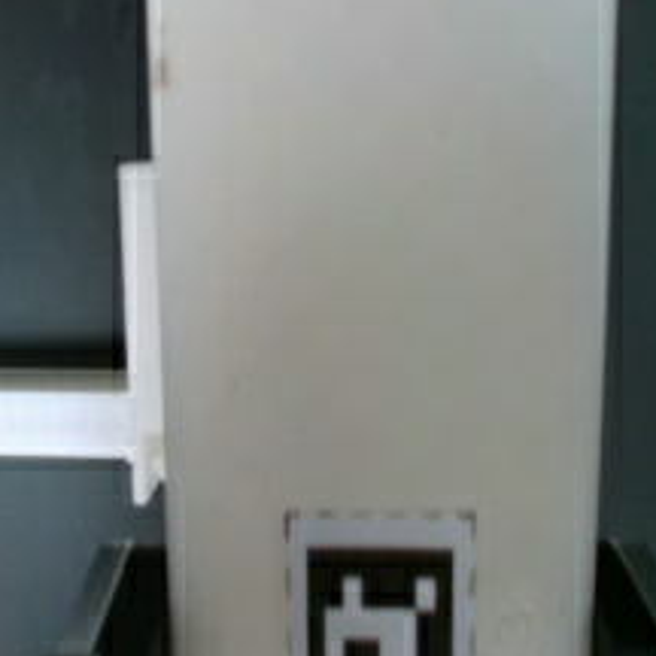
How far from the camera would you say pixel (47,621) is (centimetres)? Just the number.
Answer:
30.0
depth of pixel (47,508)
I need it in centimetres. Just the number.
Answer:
29.2
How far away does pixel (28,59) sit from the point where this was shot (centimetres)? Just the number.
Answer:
26.8
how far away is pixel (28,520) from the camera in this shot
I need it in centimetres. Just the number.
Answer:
29.4
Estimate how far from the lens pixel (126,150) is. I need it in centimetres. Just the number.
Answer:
27.1
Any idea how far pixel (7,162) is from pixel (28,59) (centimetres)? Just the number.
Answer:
3.5
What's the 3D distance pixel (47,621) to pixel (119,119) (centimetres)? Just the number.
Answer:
17.9
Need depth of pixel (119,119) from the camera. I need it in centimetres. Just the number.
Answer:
26.9
